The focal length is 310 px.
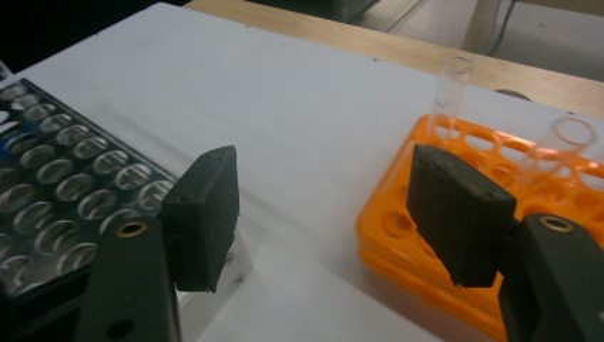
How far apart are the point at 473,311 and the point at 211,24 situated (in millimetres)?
476

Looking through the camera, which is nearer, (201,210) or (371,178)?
(201,210)

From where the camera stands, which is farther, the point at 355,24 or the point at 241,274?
the point at 355,24

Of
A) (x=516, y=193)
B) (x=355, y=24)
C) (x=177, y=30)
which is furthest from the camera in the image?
(x=355, y=24)

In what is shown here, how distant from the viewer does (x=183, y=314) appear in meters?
0.168

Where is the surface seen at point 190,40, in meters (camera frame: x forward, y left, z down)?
(0.434, 0.157, -0.183)

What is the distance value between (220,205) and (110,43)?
1.591 feet

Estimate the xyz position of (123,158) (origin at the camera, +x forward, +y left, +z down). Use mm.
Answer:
(191, 111, -7)

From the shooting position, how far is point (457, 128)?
222 mm

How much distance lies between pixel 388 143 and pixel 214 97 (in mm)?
196

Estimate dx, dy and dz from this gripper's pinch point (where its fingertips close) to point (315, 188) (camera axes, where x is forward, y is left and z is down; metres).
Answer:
(0.144, -0.003, 0.008)

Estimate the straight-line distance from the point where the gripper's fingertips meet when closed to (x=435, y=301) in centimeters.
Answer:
11.6

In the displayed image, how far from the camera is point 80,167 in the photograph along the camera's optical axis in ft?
0.619

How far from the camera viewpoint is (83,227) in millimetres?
160

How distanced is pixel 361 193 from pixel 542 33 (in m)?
2.017

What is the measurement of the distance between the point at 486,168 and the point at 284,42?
311mm

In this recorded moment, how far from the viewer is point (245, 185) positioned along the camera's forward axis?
0.264 m

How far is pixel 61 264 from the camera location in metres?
0.147

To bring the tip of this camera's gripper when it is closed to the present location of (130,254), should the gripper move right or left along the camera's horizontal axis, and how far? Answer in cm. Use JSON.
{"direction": "left", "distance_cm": 4.3}

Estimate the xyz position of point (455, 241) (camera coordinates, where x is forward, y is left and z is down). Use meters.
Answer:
(0.080, -0.040, 0.018)

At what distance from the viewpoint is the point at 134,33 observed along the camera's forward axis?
1.510 ft

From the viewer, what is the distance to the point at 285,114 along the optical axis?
0.319m

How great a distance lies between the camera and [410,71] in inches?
13.80

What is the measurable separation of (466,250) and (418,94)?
0.280 metres

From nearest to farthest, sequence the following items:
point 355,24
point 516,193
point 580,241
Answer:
point 580,241 < point 516,193 < point 355,24

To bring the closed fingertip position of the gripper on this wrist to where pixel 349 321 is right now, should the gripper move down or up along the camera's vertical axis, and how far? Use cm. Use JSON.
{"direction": "down", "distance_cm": 8.6}

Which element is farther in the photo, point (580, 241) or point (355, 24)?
point (355, 24)
